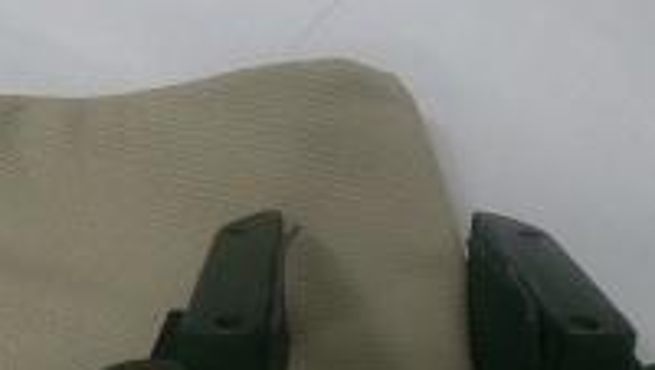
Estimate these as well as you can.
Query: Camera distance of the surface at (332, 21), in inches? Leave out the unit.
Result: 5.8
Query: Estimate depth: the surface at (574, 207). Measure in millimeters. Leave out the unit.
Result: 120
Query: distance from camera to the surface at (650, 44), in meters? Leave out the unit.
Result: 0.138
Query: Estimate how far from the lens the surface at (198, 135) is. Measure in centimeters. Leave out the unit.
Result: 11.3
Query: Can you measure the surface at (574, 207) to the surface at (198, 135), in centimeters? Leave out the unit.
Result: 6.3
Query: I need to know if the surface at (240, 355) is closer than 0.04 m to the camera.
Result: no
